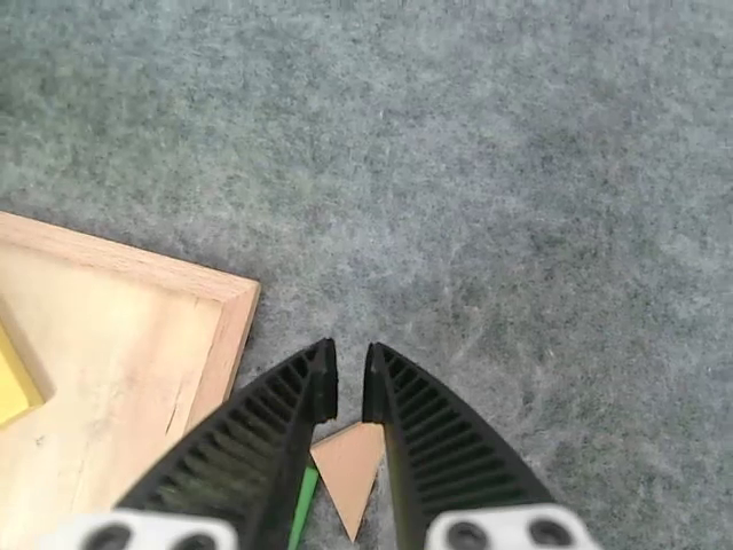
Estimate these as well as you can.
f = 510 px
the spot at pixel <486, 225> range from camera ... 203 millimeters
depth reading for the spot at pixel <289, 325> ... 189 millimeters
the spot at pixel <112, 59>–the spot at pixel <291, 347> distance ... 131 millimeters
